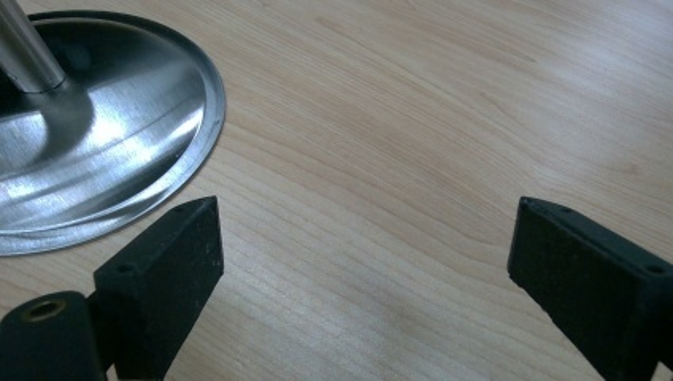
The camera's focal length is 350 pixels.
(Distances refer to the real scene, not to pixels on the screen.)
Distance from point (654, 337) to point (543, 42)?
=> Straight line: 24.6 centimetres.
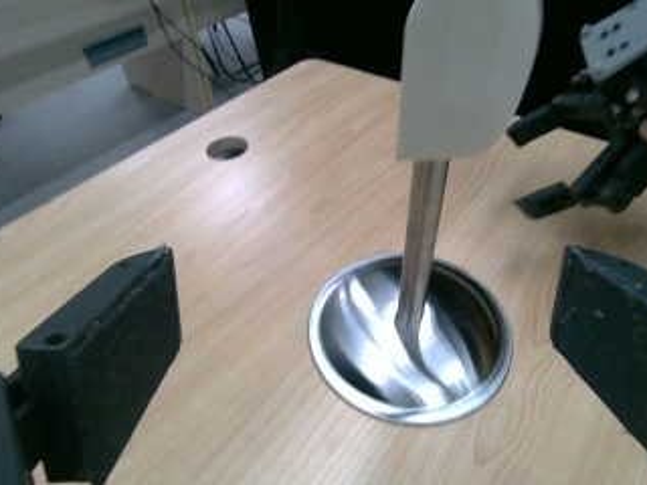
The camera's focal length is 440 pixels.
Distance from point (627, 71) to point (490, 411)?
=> Straight line: 23.6 centimetres.
